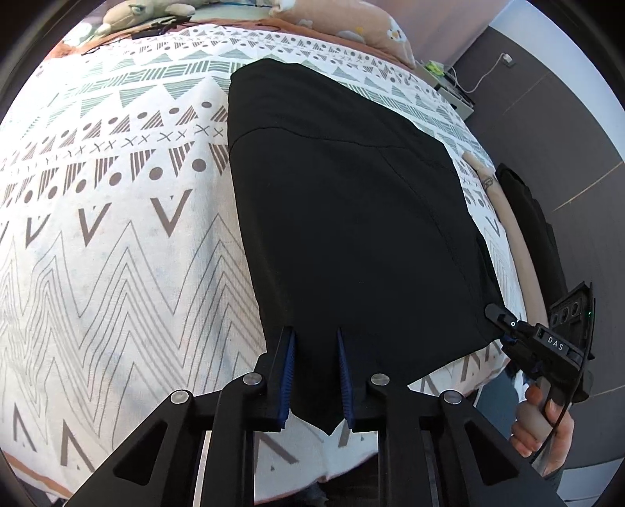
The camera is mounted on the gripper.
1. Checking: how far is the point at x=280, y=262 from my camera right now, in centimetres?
14.3 centimetres
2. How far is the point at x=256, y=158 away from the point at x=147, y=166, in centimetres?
12.0 centimetres
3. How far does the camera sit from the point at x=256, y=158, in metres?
0.171 metres
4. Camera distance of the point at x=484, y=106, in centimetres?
104.9 centimetres
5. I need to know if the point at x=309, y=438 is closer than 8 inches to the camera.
yep
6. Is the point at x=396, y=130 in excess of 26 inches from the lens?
nope
